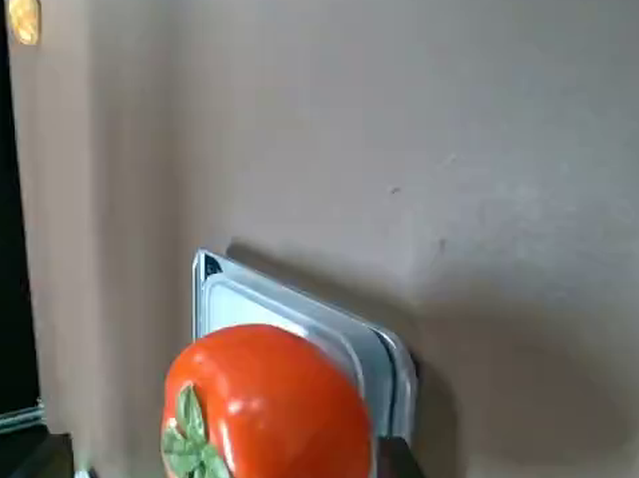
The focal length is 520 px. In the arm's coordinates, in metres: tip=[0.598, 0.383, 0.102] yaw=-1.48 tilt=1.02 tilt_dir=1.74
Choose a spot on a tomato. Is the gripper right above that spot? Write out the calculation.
Tomato: pixel (265, 430)
Spot straight below the gripper: (285, 422)
Gap right in the picture ≈ -0.002 m
Gap up in the picture ≈ -0.002 m
Picture right, in the arm's axes = (cos(yaw), sin(yaw)) = (cos(-1.48), sin(-1.48)) = (0.091, -0.996)
Picture up, in the arm's axes = (-sin(yaw), cos(yaw)) = (0.996, 0.091)
Move = gap right × picture right + gap up × picture up = -0.002 × (0.091, -0.996) + (-0.002) × (0.996, 0.091) = (-0.002, 0.002) m
Goal = tip + move = (0.598, 0.383) + (-0.002, 0.002) = (0.596, 0.385) m
Length of the move = √((-0.002)² + 0.002²) = 0.003 m
Lined up (within 0.02 m)? 0.003 < 0.02, so yes
